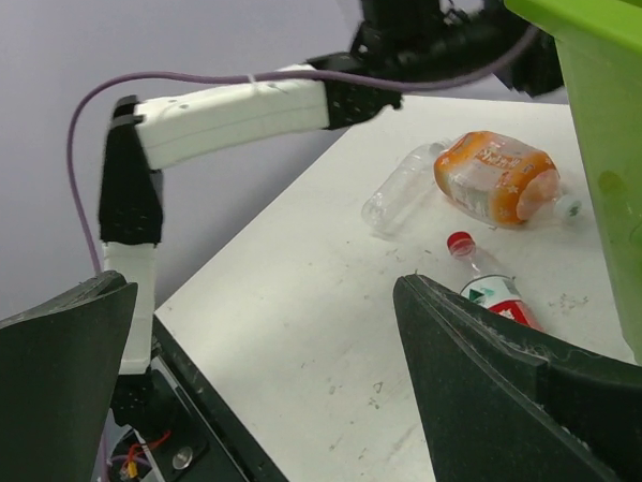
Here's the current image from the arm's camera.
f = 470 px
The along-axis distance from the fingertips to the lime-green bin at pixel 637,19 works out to 0.099 m.
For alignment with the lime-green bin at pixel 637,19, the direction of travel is right.
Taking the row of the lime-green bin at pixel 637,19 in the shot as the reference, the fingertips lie below it.
